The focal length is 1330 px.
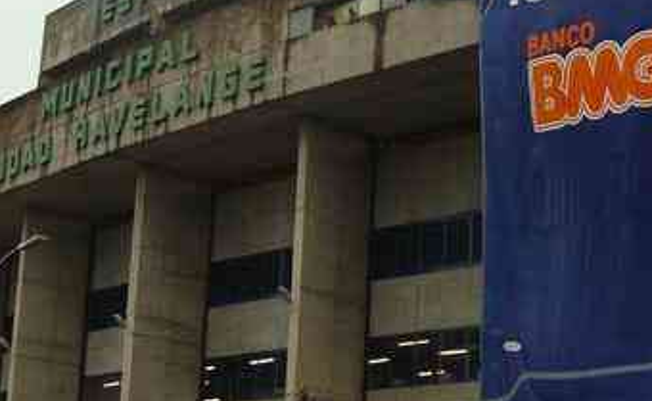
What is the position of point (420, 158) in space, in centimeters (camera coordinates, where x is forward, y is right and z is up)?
(4127, 294, 131)

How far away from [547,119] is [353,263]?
10.5 m

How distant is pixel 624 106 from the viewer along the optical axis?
31.0 meters

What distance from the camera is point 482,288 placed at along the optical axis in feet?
114

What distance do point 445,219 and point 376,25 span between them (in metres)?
6.78

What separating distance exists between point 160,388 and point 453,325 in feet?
37.3

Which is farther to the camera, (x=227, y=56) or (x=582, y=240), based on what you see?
(x=227, y=56)

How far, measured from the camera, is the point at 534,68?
32768 mm

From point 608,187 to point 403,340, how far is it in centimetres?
1109

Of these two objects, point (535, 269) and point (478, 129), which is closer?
point (535, 269)

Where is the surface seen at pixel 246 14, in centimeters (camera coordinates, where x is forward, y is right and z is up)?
(4146, -242, 571)

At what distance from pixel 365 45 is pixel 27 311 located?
20.7 m

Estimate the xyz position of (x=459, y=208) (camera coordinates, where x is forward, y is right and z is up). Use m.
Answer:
(39.76, 3.99, -0.23)

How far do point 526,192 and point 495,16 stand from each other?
15.2 feet

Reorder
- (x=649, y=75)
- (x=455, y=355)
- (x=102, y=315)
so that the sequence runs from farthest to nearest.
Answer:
(x=102, y=315) > (x=455, y=355) > (x=649, y=75)

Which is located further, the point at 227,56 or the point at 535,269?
the point at 227,56

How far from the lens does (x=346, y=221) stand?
41023mm

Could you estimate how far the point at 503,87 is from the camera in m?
33.3

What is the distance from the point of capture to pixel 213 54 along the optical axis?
136 ft

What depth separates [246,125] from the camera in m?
41.2

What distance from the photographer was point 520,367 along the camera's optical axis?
3193cm

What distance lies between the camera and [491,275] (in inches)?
1300

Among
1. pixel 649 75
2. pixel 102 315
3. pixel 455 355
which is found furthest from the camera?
pixel 102 315
